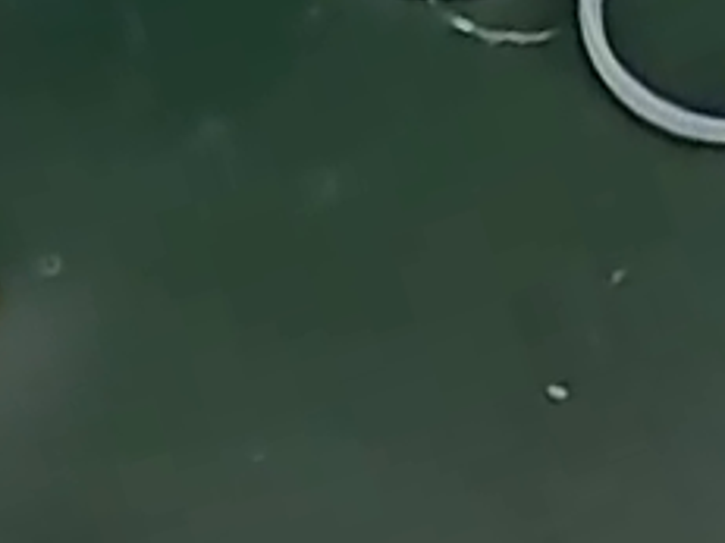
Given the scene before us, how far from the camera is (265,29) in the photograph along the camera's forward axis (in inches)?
15.13

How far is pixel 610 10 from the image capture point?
1.269 ft

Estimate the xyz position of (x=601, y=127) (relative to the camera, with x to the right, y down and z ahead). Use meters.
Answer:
(0.050, -0.030, 0.376)

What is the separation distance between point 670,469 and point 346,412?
0.065 meters

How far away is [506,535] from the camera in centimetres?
34.2

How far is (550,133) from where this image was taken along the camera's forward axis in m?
0.374

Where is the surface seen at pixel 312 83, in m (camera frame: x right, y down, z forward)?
(-0.011, -0.040, 0.379)

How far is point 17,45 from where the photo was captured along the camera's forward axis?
0.376m

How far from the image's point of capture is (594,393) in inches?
13.92

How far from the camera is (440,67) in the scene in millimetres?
380

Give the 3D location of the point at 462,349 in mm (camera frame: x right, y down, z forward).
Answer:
(20, 16, 355)

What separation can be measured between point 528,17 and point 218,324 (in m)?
0.097

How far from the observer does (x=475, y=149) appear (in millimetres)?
372

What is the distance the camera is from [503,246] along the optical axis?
14.29 inches

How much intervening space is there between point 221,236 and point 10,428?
0.058 meters

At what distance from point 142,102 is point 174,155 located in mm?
14
